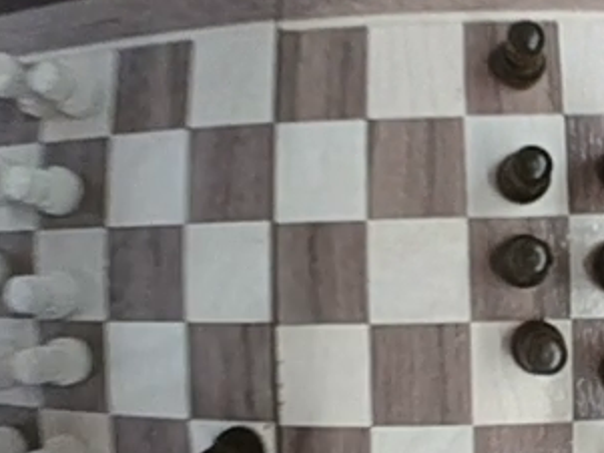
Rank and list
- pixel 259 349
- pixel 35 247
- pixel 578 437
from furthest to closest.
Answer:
pixel 35 247 > pixel 259 349 > pixel 578 437

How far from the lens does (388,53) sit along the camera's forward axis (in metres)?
0.202

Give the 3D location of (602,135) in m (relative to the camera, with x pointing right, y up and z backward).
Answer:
(0.088, 0.028, -0.184)

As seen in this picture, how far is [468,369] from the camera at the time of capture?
0.188 meters

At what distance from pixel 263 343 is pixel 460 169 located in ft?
0.258

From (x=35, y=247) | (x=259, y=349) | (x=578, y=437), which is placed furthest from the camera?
(x=35, y=247)

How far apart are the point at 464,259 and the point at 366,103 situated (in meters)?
0.056

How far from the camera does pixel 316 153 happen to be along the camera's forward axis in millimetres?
205

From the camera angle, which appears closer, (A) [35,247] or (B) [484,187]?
(B) [484,187]

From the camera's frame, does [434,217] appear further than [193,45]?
No

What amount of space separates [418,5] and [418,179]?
0.183ft

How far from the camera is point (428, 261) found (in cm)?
19.4

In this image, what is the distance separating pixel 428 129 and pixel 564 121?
41 mm

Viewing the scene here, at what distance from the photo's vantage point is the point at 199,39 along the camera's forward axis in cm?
21.8

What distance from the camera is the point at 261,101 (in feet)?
0.691

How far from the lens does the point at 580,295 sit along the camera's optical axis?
0.597 ft

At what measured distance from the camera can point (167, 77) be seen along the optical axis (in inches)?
8.66

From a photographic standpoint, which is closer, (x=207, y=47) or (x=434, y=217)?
(x=434, y=217)

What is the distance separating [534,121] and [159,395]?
0.144 m

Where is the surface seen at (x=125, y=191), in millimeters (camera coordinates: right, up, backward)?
(-59, 11, -220)

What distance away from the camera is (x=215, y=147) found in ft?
0.699

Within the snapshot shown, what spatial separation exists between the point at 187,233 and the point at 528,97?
113 millimetres

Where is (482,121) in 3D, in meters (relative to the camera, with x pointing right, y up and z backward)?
(0.053, 0.031, -0.193)
